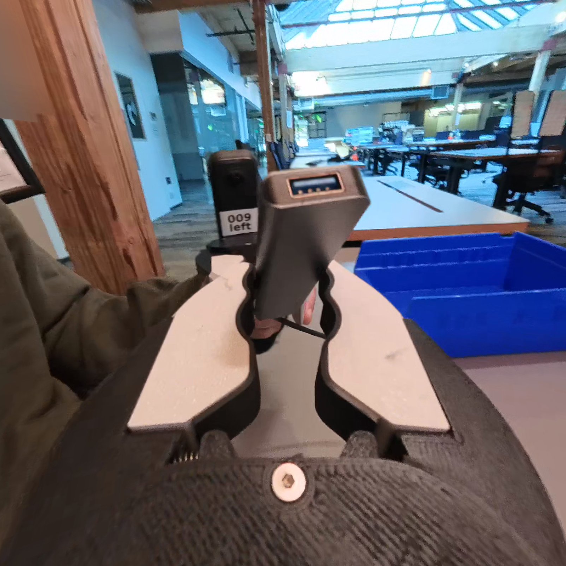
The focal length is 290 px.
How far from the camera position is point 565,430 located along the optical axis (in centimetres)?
27.4

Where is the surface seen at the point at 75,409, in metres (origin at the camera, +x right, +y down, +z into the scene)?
(-0.216, 0.132, 0.301)

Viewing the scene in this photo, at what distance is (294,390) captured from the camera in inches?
13.50

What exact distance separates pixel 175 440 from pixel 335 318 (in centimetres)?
5.6

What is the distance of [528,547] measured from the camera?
45 mm

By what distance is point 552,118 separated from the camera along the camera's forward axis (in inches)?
90.29

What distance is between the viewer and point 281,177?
0.078m

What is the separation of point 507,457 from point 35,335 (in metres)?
0.382

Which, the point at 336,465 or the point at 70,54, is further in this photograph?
the point at 70,54

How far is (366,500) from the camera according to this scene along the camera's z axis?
47 millimetres

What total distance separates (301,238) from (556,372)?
42.7 centimetres

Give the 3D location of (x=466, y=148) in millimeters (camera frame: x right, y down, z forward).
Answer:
(2444, -1789, 3751)

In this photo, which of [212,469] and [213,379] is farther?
[213,379]

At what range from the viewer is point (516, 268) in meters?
0.500

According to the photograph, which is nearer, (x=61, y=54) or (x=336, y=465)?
(x=336, y=465)

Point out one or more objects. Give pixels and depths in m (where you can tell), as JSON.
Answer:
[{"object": "grey hub", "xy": [301, 237], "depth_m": 0.091}, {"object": "blue bin", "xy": [500, 303], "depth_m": 0.323}, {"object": "wooden post", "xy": [69, 127], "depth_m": 0.656}, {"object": "thin black cable", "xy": [307, 331]}, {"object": "empty USB port", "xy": [316, 186], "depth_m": 0.078}]

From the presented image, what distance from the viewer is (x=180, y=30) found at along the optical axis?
4410mm

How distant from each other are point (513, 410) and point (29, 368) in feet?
1.618
